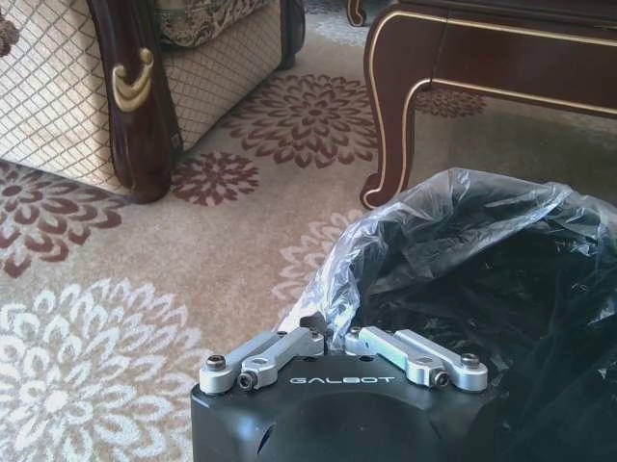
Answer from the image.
Q: Guess how far the spot at pixel (361, 56) is from the lens. [m] Leave out the unit.
A: 1.547
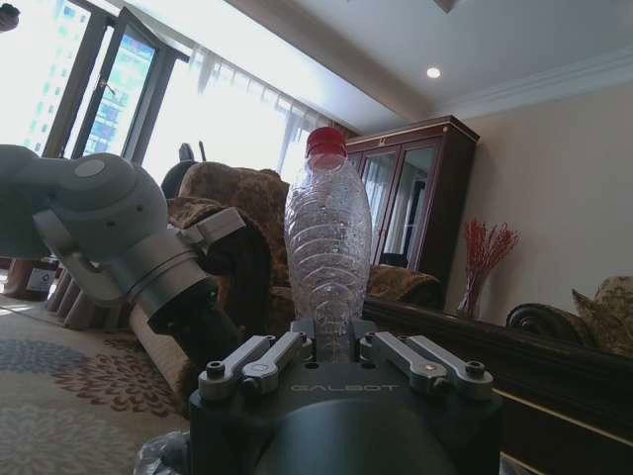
Q: Guess how far the spot at pixel (164, 360) is from the lens. [m] Leave out the unit.
A: 1.322
